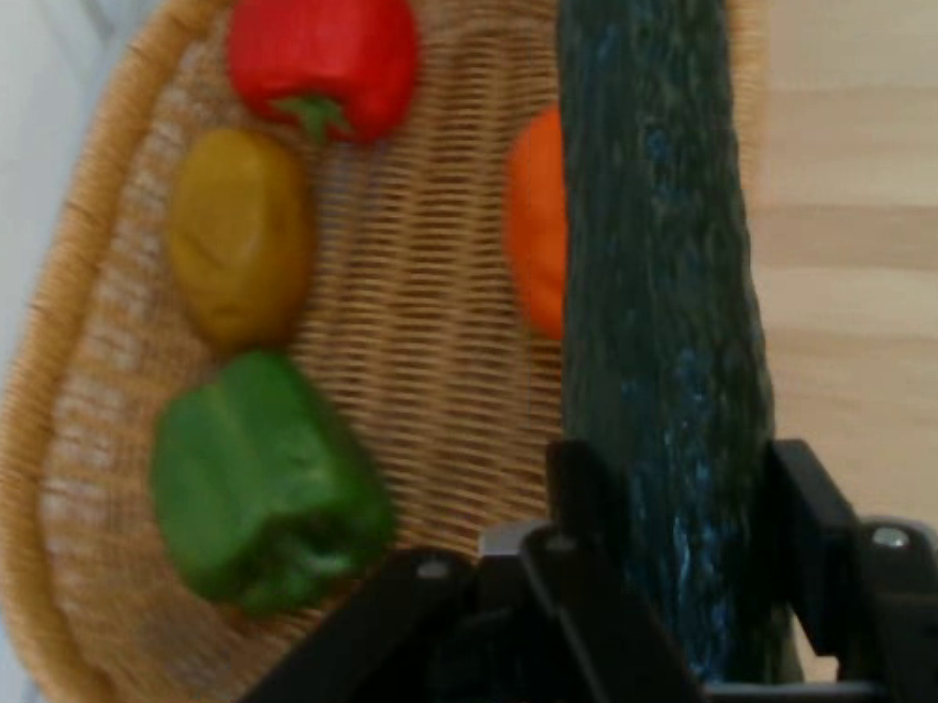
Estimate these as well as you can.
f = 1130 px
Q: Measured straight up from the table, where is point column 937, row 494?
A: 0.000 m
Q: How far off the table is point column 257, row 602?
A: 0.047 m
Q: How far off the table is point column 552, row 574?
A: 0.254 m
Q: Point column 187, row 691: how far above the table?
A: 0.036 m
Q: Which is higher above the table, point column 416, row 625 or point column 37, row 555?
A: point column 416, row 625
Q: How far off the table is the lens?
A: 0.375 m
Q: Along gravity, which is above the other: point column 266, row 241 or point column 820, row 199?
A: point column 266, row 241
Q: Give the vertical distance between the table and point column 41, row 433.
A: 0.071 m
